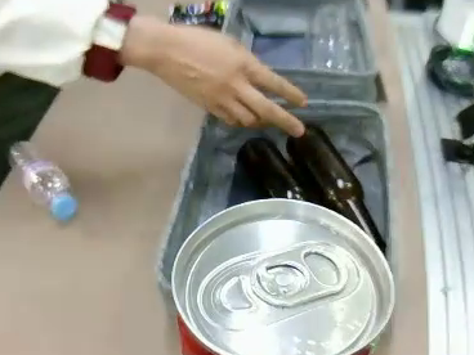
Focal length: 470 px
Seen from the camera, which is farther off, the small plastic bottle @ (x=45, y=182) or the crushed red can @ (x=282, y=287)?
The small plastic bottle
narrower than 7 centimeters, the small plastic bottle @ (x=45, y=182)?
Yes
